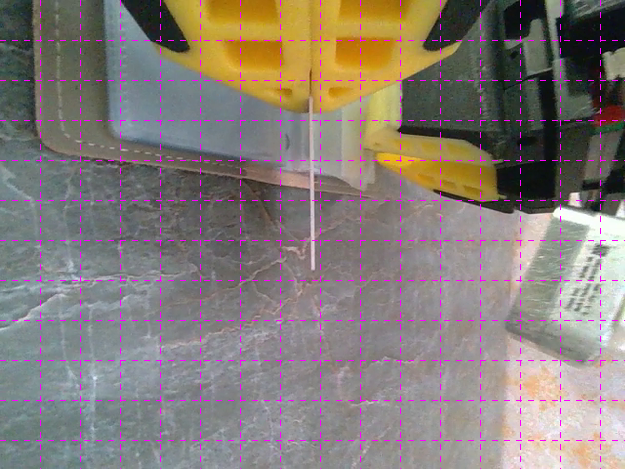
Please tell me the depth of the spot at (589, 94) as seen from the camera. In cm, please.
10.6 cm

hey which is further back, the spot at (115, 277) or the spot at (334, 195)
the spot at (334, 195)

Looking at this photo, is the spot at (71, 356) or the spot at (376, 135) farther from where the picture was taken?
the spot at (376, 135)

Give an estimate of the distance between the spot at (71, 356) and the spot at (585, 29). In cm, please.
16.2 cm

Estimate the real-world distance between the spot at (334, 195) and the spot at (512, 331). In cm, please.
9.4 cm

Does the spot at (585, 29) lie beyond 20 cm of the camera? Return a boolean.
false

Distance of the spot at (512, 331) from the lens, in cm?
11.1 cm

